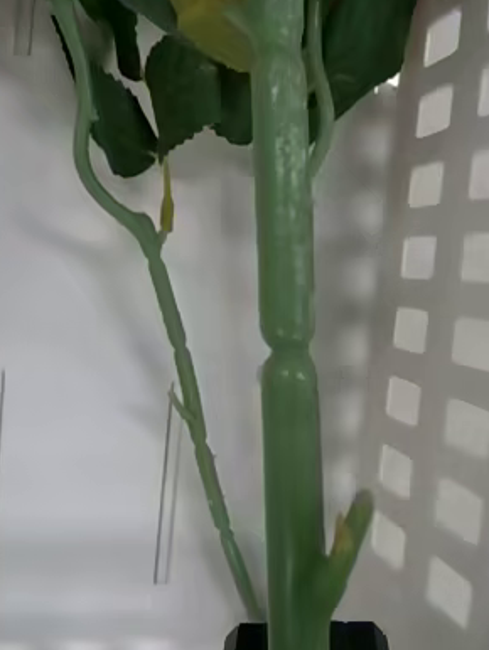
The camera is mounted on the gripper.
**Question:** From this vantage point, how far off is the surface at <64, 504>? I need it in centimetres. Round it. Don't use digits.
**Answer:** twenty-three centimetres

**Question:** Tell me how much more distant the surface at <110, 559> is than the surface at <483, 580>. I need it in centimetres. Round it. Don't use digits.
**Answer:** six centimetres

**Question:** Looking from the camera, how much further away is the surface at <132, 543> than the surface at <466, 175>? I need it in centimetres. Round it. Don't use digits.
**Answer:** four centimetres

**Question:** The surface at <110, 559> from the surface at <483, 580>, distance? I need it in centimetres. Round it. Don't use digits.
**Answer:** thirteen centimetres

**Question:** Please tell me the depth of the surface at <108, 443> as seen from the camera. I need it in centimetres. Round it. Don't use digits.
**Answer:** twenty-four centimetres

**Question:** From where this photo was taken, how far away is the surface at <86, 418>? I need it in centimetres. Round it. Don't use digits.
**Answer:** twenty-three centimetres

